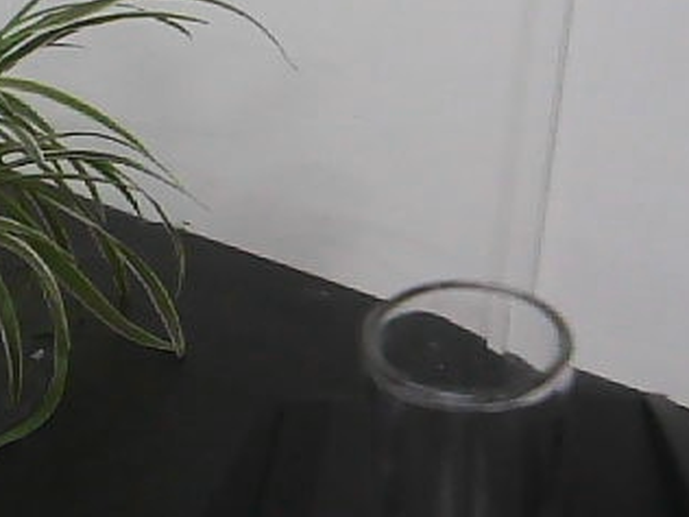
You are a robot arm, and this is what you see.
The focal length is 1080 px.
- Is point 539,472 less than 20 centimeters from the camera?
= Yes
